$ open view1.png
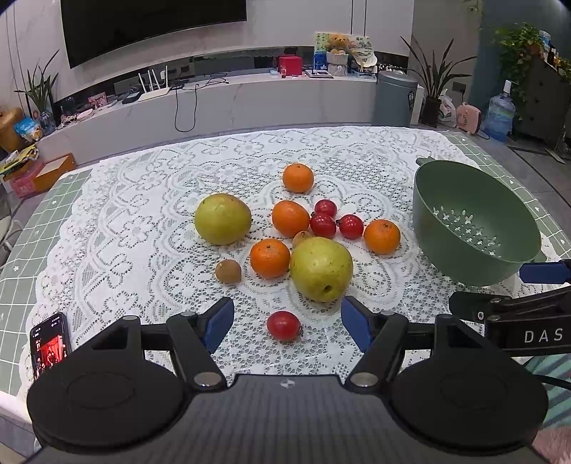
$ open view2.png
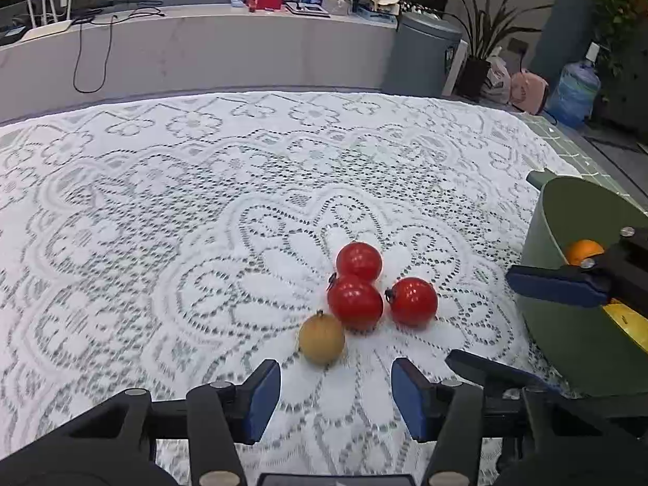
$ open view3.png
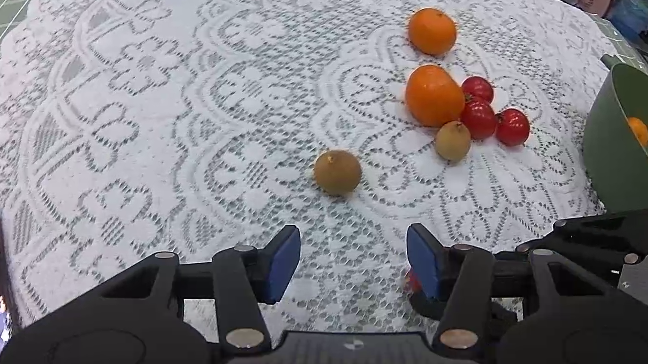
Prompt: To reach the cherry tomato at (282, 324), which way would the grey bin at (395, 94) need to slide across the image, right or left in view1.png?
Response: left

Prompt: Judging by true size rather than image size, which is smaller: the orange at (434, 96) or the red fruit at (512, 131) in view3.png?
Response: the red fruit

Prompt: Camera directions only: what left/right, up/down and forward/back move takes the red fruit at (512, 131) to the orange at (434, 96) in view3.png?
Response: left 2.8 inches; up 0.9 inches; back 0.9 inches

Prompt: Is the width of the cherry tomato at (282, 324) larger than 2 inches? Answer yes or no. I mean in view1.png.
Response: no

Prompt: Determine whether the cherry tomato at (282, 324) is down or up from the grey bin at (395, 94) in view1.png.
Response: down

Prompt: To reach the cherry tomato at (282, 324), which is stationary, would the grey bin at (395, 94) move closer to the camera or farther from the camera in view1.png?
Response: closer

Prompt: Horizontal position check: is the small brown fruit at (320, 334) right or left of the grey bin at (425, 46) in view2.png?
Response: left

